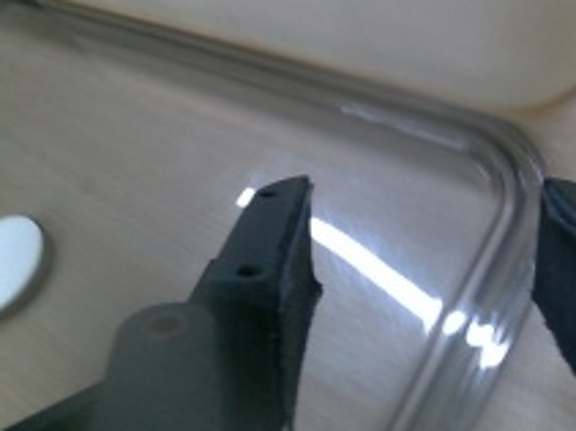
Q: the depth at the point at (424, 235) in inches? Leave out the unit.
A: 6.0
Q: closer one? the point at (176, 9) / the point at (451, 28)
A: point at (451, 28)
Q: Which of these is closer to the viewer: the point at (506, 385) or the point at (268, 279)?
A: point at (268, 279)
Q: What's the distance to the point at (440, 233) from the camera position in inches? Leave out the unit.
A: 6.0
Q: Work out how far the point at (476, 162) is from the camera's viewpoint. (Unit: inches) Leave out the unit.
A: 6.2
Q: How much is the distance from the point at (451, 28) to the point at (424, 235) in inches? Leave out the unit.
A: 2.1
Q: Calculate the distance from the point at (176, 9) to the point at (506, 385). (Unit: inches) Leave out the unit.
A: 6.7
